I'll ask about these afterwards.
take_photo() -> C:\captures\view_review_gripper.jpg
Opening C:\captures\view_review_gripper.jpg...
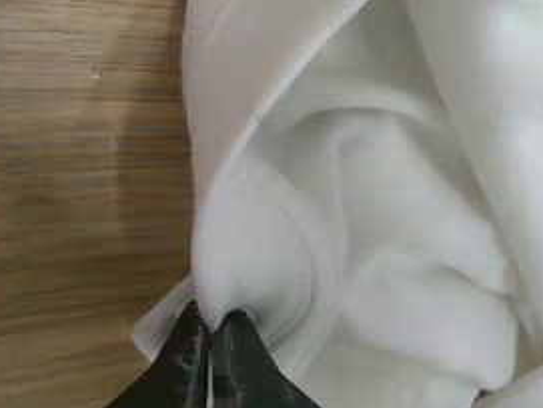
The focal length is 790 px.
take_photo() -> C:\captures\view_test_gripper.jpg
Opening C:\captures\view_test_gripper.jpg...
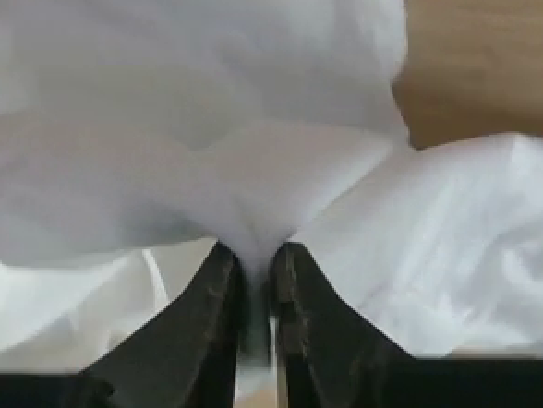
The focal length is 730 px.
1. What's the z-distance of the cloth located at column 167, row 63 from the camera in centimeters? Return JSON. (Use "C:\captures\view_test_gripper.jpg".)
{"result_cm": 27.9}
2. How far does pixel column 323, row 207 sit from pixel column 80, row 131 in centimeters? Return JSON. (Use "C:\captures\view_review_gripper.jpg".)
{"result_cm": 4.7}
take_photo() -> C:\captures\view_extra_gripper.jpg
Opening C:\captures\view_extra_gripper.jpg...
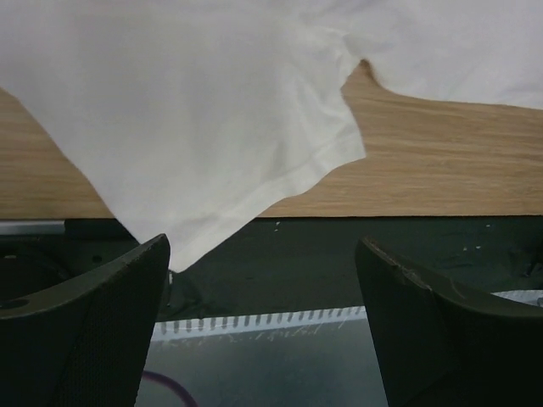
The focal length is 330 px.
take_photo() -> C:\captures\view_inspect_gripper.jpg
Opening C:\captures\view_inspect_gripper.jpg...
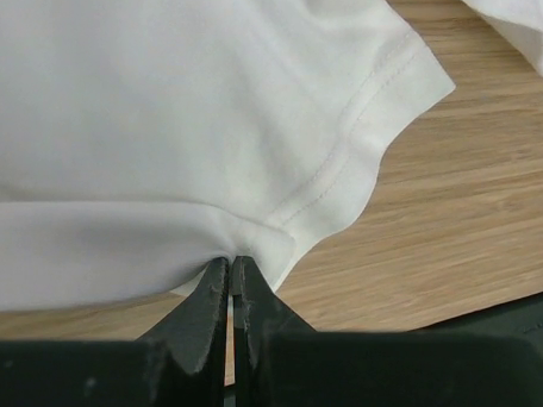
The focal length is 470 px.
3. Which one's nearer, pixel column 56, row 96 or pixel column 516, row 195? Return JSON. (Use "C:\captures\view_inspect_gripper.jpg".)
{"result": "pixel column 56, row 96"}
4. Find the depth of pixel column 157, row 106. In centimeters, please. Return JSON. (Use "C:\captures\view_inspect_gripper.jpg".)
{"result_cm": 13.0}
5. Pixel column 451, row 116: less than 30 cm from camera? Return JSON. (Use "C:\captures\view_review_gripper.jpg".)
{"result": true}
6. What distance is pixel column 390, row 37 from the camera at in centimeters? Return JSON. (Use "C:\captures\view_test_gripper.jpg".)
{"result_cm": 30.1}
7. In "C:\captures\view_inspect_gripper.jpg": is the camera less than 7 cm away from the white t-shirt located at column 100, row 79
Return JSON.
{"result": false}
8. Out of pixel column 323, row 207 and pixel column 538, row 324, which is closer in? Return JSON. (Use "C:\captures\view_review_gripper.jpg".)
{"result": "pixel column 323, row 207"}
